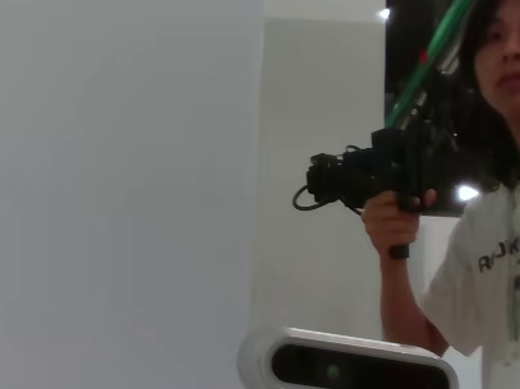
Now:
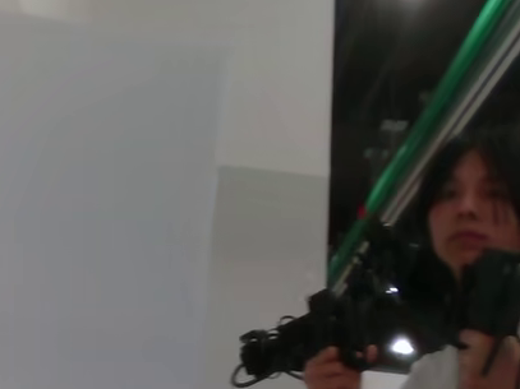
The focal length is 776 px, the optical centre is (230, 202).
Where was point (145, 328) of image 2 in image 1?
[201, 187]
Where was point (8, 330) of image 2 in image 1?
[74, 195]
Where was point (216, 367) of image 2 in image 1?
[277, 220]
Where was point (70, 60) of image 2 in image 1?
out of view
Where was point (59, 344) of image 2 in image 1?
[122, 206]
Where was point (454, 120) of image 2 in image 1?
out of view
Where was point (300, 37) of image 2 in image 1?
out of view
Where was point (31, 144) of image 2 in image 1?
[78, 13]
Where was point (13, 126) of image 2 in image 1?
out of view
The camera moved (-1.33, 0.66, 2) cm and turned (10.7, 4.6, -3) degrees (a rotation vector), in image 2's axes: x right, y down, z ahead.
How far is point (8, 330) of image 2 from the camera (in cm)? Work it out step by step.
Same point in image 1: (74, 195)
Lens distortion: small
Corrected for the turn = (74, 195) rotated by (-10.7, -4.6, 3) degrees = (2, 333)
Shift in x = 2 - 8 = -6 px, too small to triangulate
Depth ≈ 81.5 cm
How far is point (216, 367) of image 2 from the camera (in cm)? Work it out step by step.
Same point in image 1: (277, 220)
Lens distortion: small
Corrected for the turn = (277, 220) rotated by (-10.7, -4.6, 3) degrees = (210, 368)
Shift in x = 210 - 216 = -6 px, too small to triangulate
Depth ≈ 174.7 cm
